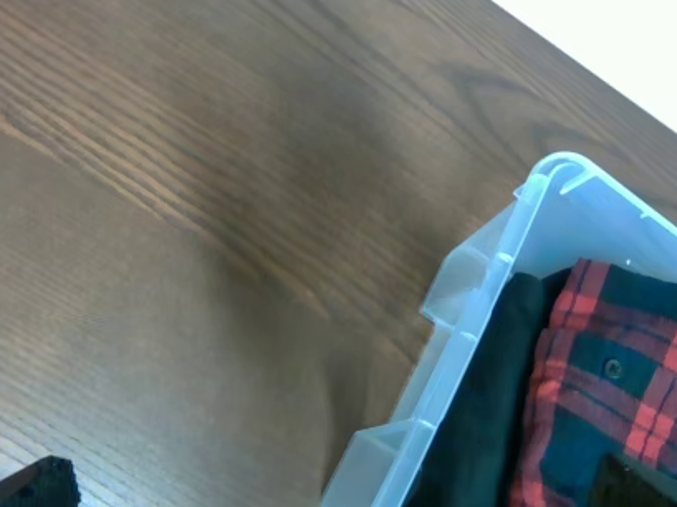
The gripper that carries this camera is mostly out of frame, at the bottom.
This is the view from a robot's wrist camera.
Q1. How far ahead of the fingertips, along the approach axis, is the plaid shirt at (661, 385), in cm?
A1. 19.5

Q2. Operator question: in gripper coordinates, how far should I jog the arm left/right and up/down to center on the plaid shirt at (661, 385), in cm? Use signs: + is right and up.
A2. [20.7, -12.0]

